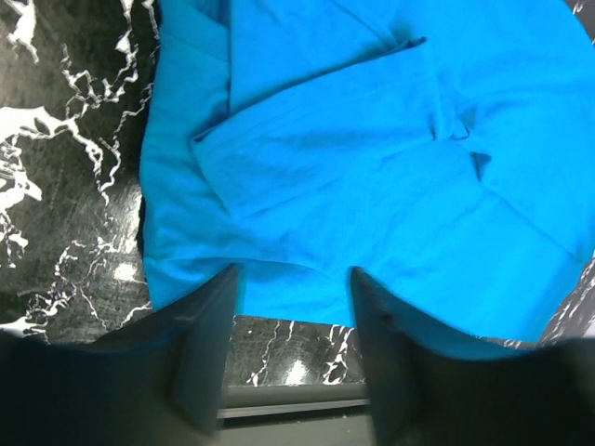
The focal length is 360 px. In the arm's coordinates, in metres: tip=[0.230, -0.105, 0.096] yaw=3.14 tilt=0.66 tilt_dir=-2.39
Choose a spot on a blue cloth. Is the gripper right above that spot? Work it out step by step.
Blue cloth: at (405, 139)
Going straight down, the gripper lands at: (229, 208)
Gap right in the picture ≈ 0.126 m
Gap up in the picture ≈ 0.030 m
Picture right, in the arm's axes = (cos(yaw), sin(yaw)) = (cos(3.14), sin(3.14)) = (-1.000, 0.002)
Picture up, in the arm's axes = (-sin(yaw), cos(yaw)) = (-0.002, -1.000)
Move = gap right · picture right + gap up · picture up = 0.126 · (-1.000, 0.002) + 0.030 · (-0.002, -1.000) = (-0.126, -0.030) m
New position = tip + move = (0.230, -0.105) + (-0.126, -0.030) = (0.104, -0.135) m
Length of the move = √((-0.126)² + (-0.030)²) = 0.130 m
Lined up (within 0.02 m)? 0.130 ≥ 0.02, so no
